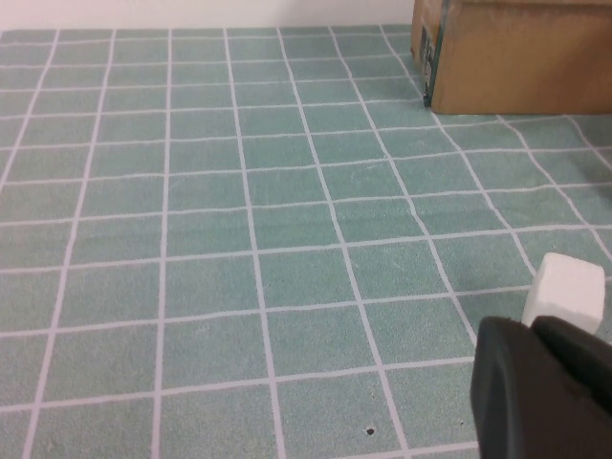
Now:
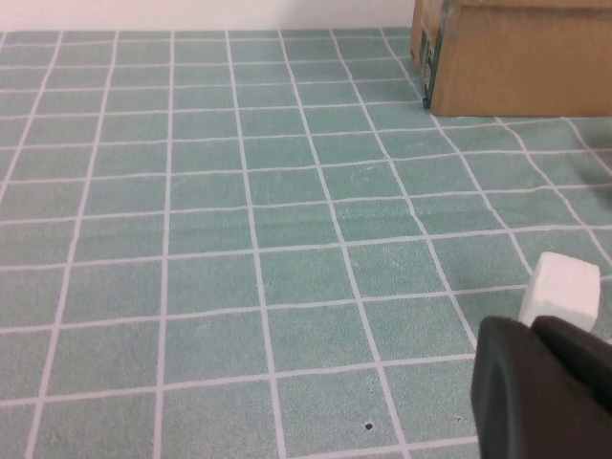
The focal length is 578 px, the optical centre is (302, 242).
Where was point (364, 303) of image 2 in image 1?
[365, 305]
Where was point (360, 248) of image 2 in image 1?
[360, 249]
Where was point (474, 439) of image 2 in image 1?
[477, 443]
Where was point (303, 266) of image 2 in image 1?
[303, 267]
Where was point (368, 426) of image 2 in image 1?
[370, 432]
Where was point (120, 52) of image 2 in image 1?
[118, 50]
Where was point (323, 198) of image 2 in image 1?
[323, 198]
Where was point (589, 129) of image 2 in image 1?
[591, 127]
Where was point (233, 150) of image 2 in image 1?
[232, 150]
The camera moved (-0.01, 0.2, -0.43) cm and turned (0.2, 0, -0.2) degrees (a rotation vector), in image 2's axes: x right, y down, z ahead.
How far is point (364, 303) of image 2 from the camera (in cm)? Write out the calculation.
In image 1: (365, 305)
Lens distortion: small
Without the rotation = (365, 305) rotated by (-0.2, 0, 0.2) degrees = (365, 307)
Parallax in y = 307 - 303 = 4 px, too small to triangulate
Estimated depth ≈ 29.4 cm
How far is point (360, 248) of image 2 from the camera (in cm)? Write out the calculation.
In image 1: (360, 249)
Lens distortion: small
Without the rotation = (360, 249) rotated by (-0.2, 0, 0.2) degrees = (360, 251)
Parallax in y = 251 - 248 = 3 px, too small to triangulate
Estimated depth ≈ 32.6 cm
